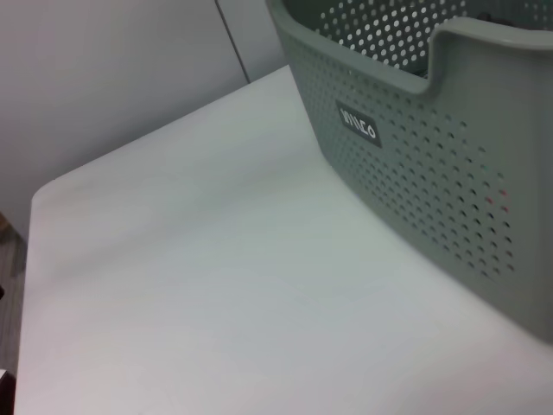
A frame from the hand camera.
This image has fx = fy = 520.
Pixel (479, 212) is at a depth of 27.0cm.
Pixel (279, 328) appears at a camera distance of 36.6cm.
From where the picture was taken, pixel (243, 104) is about 67.4cm away.
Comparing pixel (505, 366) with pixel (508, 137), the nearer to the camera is pixel (508, 137).
